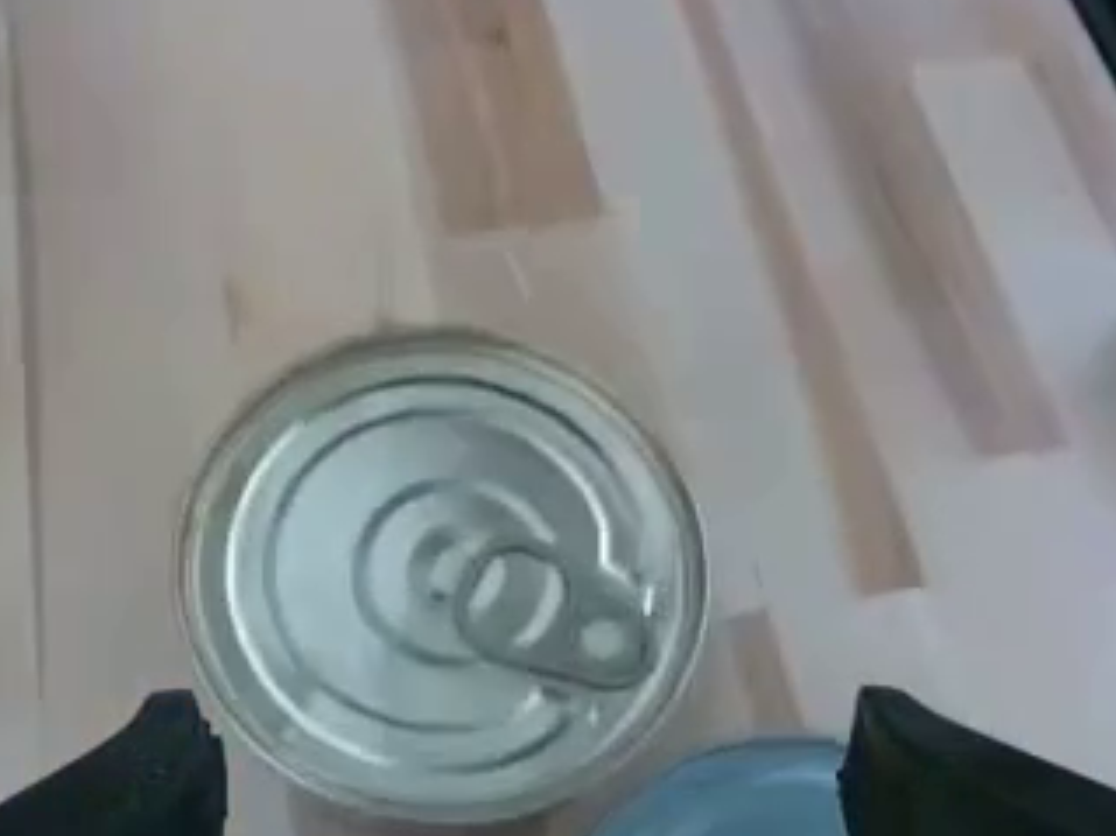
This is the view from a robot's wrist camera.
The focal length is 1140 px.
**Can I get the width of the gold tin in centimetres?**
approx. 8.4 cm

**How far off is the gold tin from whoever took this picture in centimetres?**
approx. 18.4 cm

